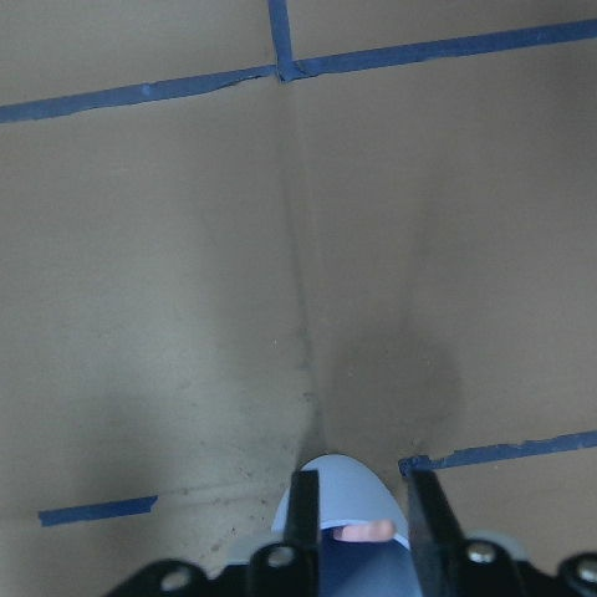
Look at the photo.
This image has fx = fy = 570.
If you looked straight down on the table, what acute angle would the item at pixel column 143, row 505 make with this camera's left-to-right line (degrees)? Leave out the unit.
8
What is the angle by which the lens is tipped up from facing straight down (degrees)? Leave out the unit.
8
